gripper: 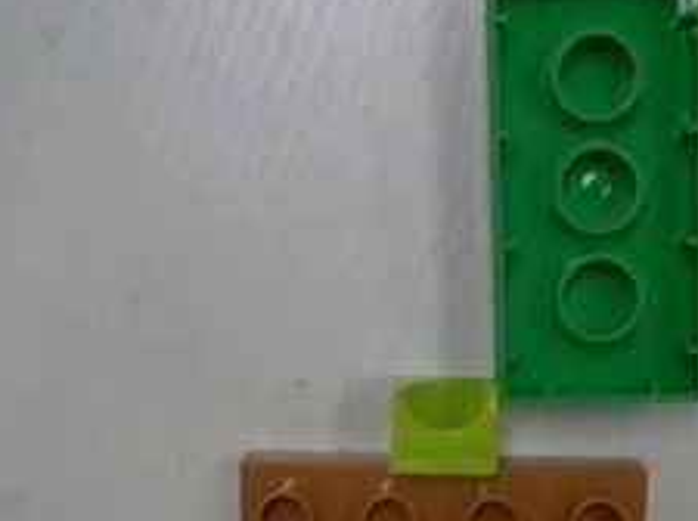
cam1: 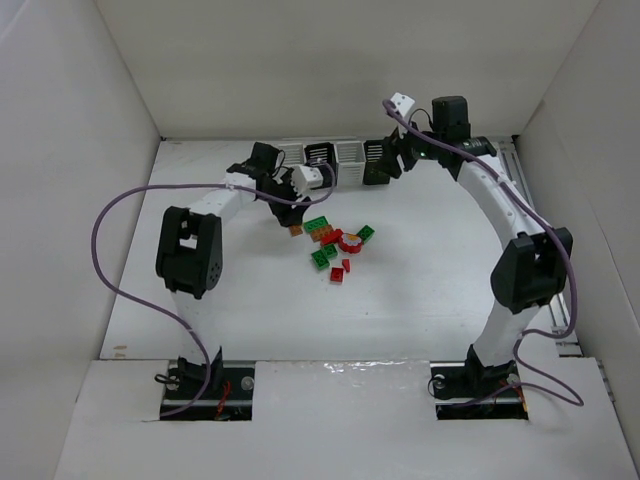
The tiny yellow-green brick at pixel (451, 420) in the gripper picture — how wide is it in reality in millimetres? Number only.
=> 16
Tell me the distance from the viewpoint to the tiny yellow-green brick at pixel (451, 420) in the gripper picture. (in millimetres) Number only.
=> 183
